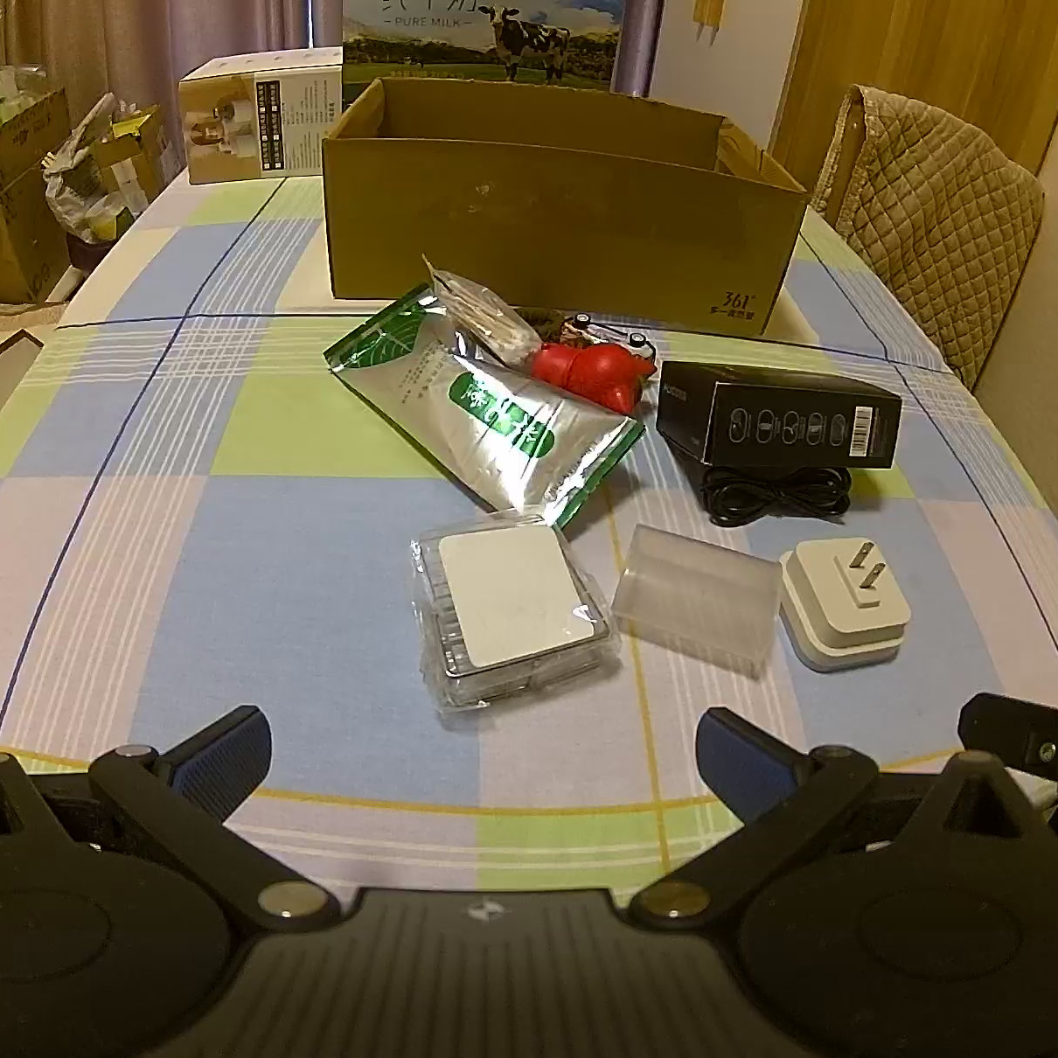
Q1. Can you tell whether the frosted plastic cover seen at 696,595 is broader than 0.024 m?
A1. Yes

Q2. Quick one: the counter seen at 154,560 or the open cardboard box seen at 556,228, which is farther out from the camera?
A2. open cardboard box

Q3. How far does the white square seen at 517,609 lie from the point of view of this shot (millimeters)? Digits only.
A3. 250

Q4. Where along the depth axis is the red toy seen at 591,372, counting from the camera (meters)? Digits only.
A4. 0.352

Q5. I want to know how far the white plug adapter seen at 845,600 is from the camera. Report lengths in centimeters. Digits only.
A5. 26.9

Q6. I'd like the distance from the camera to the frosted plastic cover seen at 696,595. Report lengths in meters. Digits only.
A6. 0.286

